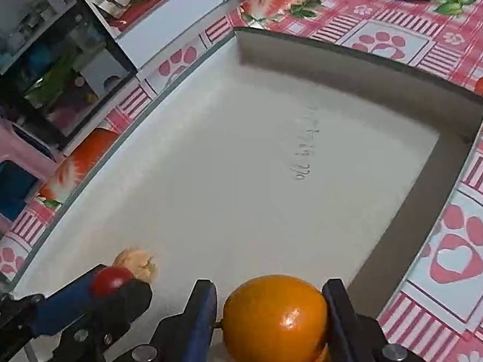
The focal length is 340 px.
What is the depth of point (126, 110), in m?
0.260
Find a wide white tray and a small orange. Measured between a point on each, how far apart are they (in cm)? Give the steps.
Wide white tray: pixel (312, 161), depth ≈ 20.7 cm
Small orange: pixel (273, 321), depth ≈ 9.5 cm
Difference in the image plane ≈ 6.7 cm
Depth difference = 20.7 - 9.5 = 11.2 cm
Straight-line distance = √(difference in the image plane² + depth difference²) = √(6.7² + 11.2²) = 13.1 cm
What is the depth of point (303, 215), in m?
0.191
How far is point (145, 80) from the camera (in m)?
0.258
